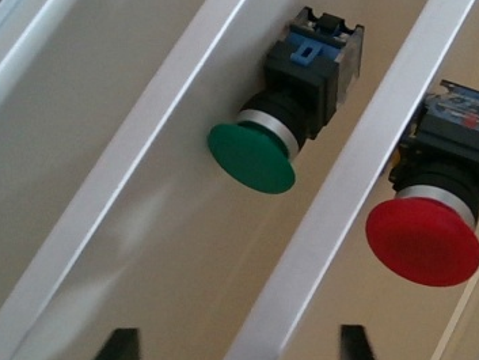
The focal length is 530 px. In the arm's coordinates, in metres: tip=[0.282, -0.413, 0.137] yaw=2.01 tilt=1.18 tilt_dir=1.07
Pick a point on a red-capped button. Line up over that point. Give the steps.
Red-capped button: at (422, 243)
Spot straight below the gripper: (120, 266)
Error right in the image ≈ 0.061 m
Error up in the image ≈ 0.008 m
Image right, in the arm's axes = (cos(yaw), sin(yaw)) = (cos(2.01), sin(2.01)) = (-0.425, 0.905)
Image up, in the arm's axes = (-sin(yaw), cos(yaw)) = (-0.905, -0.425)
Move = error right × image right + error up × image up = 0.061 × (-0.425, 0.905) + 0.008 × (-0.905, -0.425) = (-0.033, 0.052) m
Target = tip + move = (0.282, -0.413) + (-0.033, 0.052) = (0.249, -0.361) m
Distance to move = √((-0.033)² + 0.052²) = 0.062 m
Already lined up (within 0.02 m)? 0.062 ≥ 0.02, so no
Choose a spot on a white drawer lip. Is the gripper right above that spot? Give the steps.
White drawer lip: at (284, 269)
Spot straight below the gripper: (120, 266)
Error right in the image ≈ 0.016 m
Error up in the image ≈ 0.039 m
Image right, in the arm's axes = (cos(yaw), sin(yaw)) = (cos(2.01), sin(2.01)) = (-0.425, 0.905)
Image up, in the arm's axes = (-sin(yaw), cos(yaw)) = (-0.905, -0.425)
Move = error right × image right + error up × image up = 0.016 × (-0.425, 0.905) + 0.039 × (-0.905, -0.425) = (-0.042, -0.002) m
Target = tip + move = (0.282, -0.413) + (-0.042, -0.002) = (0.240, -0.415) m
Distance to move = √((-0.042)² + (-0.002)²) = 0.042 m
Lined up (within 0.02 m)? 0.042 ≥ 0.02, so no
